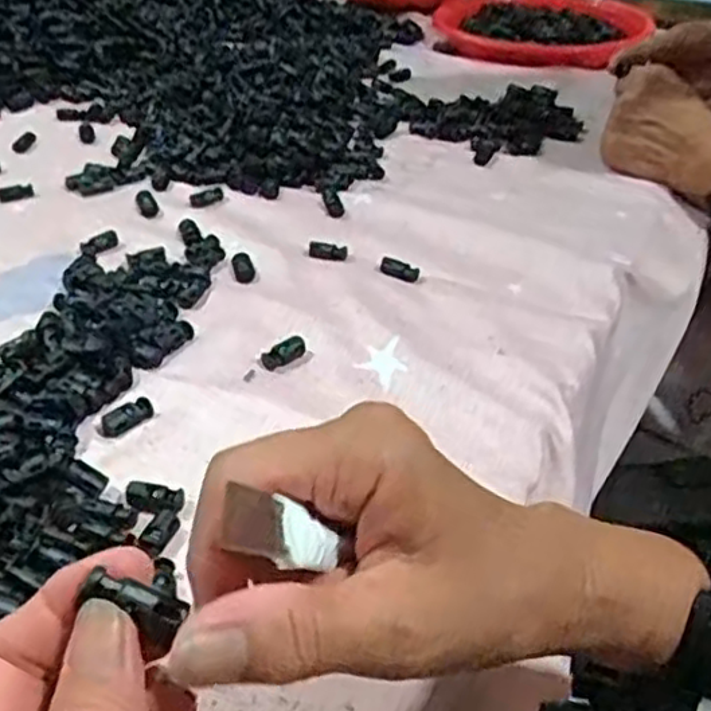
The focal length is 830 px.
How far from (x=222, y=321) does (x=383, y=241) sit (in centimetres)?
13.9

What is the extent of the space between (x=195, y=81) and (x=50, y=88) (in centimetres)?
14.7

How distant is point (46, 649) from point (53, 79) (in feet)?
2.38

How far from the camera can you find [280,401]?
18.26 inches

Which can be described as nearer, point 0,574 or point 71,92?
point 0,574

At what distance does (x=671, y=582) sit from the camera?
266 mm

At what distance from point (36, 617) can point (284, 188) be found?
493 millimetres

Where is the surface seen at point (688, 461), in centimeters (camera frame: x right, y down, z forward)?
(27.8, 8.9, 69.0)

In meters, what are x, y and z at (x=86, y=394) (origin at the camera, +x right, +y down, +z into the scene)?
(-0.146, 0.021, 0.452)

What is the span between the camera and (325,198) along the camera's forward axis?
0.64m

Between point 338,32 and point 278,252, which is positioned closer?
point 278,252

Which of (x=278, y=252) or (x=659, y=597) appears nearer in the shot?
(x=659, y=597)

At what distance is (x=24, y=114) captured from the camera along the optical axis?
77.0 centimetres

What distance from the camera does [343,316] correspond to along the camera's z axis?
1.703 feet

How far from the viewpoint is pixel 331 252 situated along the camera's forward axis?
22.71 inches

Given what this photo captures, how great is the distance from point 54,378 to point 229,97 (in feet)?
1.21

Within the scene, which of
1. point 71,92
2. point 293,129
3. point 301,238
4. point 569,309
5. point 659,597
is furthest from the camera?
point 71,92

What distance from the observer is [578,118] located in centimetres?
76.2

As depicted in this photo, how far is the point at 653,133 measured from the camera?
25.95 inches

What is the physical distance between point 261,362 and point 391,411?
0.25 m

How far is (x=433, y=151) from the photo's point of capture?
28.22 inches

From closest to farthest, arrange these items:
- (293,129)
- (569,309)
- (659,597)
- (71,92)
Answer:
(659,597), (569,309), (293,129), (71,92)

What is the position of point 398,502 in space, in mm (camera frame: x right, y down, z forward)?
(12, 40, 224)
